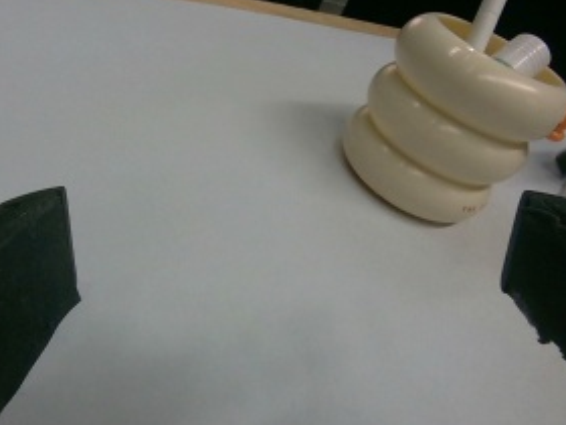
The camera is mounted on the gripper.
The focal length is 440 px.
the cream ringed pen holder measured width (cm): 9.6
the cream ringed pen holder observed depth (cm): 23.5
